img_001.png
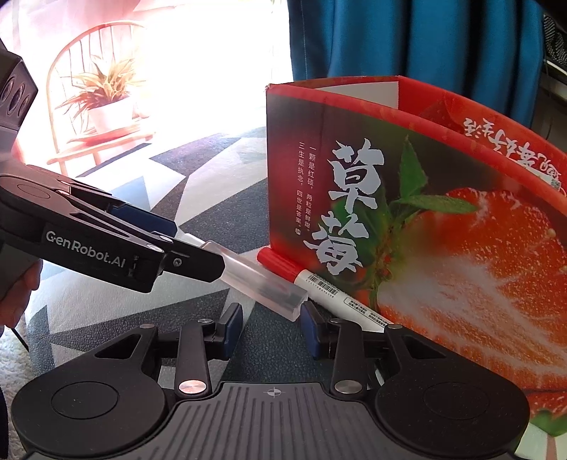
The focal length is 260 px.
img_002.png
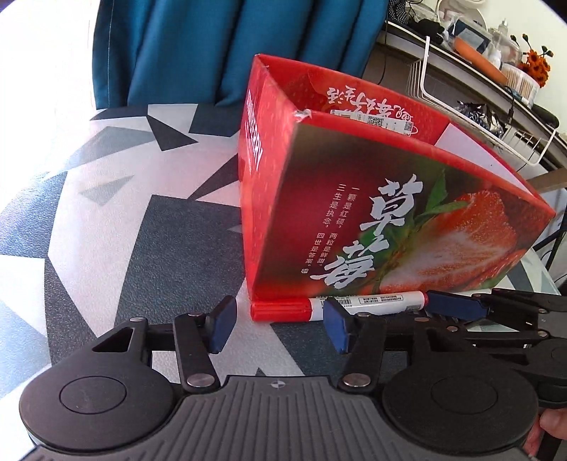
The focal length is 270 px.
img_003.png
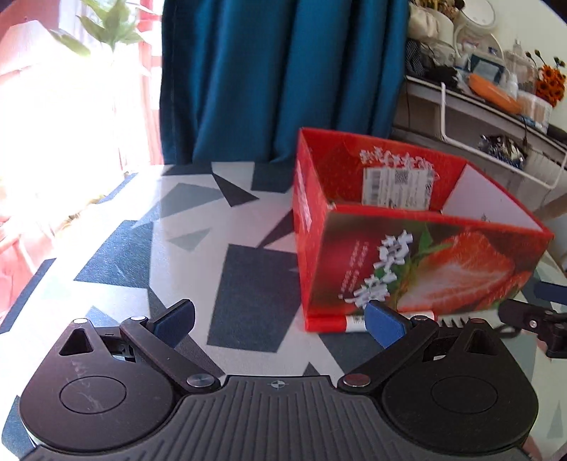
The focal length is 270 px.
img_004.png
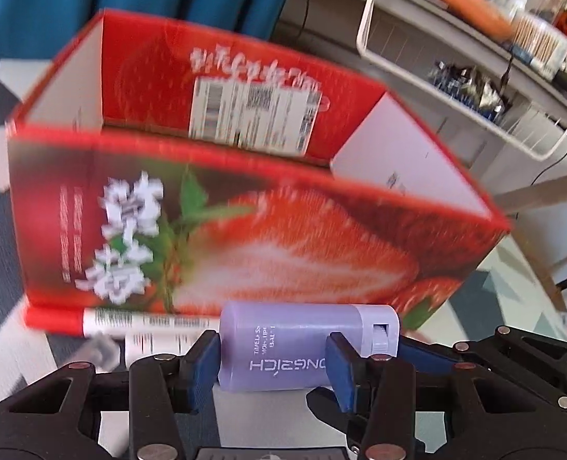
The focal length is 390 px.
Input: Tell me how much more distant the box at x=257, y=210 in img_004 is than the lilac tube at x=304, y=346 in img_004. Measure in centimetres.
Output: About 3.0 cm
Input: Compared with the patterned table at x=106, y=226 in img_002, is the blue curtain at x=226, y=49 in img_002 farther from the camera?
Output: Yes
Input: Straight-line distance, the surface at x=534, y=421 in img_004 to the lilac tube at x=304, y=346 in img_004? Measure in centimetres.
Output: About 9.9 cm
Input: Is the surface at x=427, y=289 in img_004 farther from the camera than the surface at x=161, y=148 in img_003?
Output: No
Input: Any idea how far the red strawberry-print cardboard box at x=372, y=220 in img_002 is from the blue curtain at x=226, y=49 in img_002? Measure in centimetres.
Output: About 37.4 cm
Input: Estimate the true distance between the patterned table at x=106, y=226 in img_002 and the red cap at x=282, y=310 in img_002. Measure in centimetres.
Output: About 15.9 cm
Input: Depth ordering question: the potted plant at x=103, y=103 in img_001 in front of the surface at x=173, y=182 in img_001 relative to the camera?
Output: No
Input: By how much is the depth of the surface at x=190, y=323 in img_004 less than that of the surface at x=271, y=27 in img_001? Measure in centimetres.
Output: 37.0 cm
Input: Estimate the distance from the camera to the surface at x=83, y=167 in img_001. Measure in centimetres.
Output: About 62.7 cm
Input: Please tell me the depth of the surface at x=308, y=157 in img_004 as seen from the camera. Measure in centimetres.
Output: About 42.6 cm
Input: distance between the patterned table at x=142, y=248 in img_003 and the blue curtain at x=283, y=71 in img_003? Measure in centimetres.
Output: About 36.7 cm
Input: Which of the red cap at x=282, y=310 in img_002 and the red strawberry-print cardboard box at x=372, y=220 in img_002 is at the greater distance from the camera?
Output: The red cap
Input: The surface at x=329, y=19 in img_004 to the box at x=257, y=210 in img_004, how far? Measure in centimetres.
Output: About 93.2 cm
